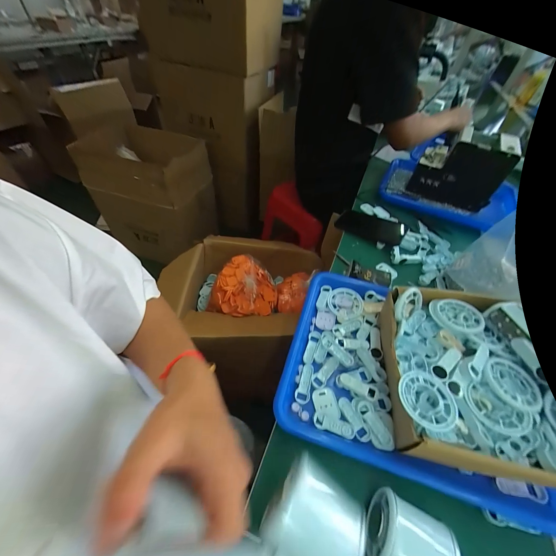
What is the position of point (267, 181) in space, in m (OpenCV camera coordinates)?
(-0.077, -0.708, 1.781)

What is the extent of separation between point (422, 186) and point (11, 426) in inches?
30.66

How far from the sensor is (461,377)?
0.270 metres

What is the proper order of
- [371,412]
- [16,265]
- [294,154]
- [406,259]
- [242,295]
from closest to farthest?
[16,265]
[371,412]
[406,259]
[242,295]
[294,154]

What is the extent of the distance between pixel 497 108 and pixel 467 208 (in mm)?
1486

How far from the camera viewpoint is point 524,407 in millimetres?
243

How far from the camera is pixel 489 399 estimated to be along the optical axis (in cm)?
25.9

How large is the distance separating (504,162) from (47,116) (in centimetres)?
218.1

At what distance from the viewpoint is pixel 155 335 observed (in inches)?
10.45

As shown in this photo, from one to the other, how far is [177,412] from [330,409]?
0.214 meters

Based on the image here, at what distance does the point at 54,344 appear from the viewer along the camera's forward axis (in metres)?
0.165

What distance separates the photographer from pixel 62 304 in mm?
170

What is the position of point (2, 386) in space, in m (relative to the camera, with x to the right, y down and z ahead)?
(-0.158, 0.063, 0.139)

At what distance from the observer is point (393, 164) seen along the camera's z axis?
0.715 meters

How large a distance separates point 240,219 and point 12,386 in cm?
147.7

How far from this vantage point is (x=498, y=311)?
30.0 centimetres

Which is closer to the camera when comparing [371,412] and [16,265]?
[16,265]

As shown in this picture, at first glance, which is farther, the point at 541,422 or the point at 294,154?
the point at 294,154

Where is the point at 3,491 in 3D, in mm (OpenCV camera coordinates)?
(-157, 122, 139)

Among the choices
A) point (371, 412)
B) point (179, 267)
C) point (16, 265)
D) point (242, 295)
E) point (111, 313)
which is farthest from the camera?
point (179, 267)

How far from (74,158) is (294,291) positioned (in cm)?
114.4

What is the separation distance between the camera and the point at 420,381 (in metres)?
0.265

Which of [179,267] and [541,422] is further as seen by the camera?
[179,267]
